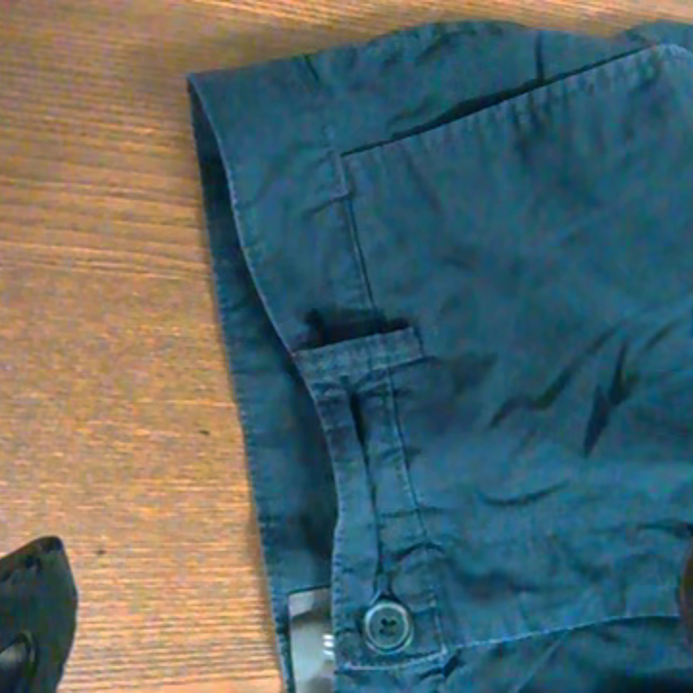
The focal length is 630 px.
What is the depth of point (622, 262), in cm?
25.5
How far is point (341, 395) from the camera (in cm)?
22.9
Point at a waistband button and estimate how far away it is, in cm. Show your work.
Position in the image: (384, 624)
Edges: (387, 599), (387, 653)
Size in pixels = 653 - 599 = 54 px
Real size: about 1.9 cm
Depth = focal length * real size / size in pixels = 630 * 1.9 / 54 = 22.2 cm
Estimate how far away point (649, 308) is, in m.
0.254
